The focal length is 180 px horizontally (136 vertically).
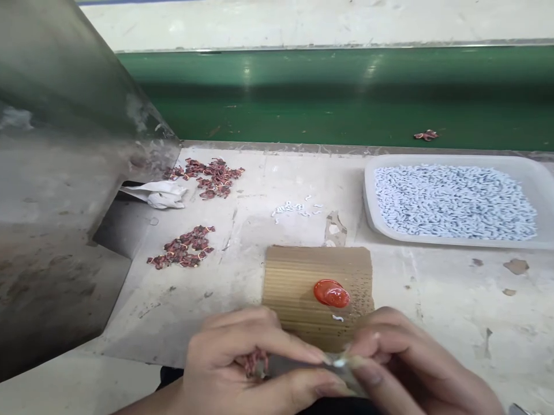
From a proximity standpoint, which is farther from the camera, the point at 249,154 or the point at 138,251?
the point at 249,154

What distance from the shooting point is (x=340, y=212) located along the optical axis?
29.2 cm

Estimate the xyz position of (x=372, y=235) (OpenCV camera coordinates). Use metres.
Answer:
(0.136, 0.054, 0.281)

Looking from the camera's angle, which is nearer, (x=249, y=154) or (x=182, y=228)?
(x=182, y=228)

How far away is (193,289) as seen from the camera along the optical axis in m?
0.234

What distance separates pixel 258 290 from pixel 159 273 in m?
0.144

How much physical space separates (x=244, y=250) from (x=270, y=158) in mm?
212

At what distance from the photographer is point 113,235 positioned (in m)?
0.262

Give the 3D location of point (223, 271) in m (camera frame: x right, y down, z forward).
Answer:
(-0.075, 0.119, 0.246)

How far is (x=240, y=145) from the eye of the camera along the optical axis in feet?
1.099

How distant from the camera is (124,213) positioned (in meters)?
0.278

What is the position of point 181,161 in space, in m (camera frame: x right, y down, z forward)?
(-0.175, -0.111, 0.317)

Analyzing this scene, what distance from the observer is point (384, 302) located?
0.243 meters

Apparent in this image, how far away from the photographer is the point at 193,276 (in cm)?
24.1

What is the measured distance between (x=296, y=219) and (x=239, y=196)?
104mm

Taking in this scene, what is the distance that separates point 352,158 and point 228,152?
0.709 feet

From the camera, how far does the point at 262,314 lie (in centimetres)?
13.5

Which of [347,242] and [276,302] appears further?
[347,242]

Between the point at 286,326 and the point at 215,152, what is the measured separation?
364mm

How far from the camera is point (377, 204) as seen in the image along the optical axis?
24.7 cm

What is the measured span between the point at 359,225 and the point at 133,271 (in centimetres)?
34.2
